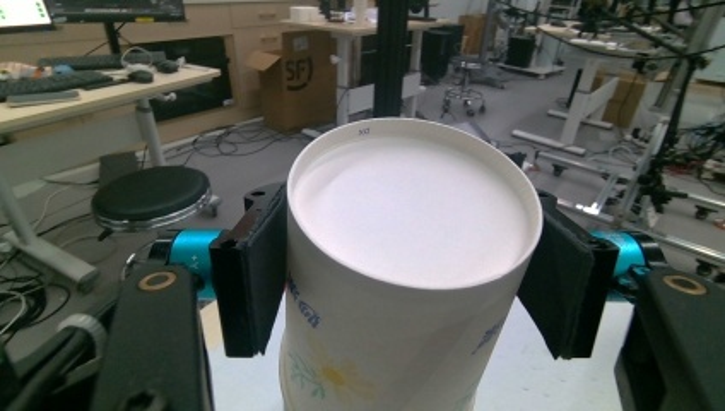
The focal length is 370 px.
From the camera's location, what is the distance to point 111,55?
1.471 m

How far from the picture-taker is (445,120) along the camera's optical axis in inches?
112.19

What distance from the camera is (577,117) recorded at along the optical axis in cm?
235.6

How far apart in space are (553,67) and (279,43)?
360.2 centimetres

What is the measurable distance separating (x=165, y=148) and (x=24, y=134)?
1.013 meters

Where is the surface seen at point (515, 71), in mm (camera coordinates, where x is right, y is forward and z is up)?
(1881, 4550, 1650)

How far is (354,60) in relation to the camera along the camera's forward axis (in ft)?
7.200

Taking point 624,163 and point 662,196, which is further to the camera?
point 624,163

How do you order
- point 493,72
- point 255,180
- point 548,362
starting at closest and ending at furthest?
point 548,362, point 255,180, point 493,72

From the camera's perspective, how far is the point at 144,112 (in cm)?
160.2

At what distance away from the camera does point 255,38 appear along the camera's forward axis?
257.6 centimetres

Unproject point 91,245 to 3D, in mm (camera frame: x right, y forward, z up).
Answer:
(-1104, 1499, -164)

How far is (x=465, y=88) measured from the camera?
3616mm

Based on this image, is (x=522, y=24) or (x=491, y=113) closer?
(x=491, y=113)

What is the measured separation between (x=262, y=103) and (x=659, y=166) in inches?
89.98

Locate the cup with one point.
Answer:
[402, 257]

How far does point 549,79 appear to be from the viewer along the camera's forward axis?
4.322 m

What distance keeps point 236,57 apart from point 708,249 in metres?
2.739
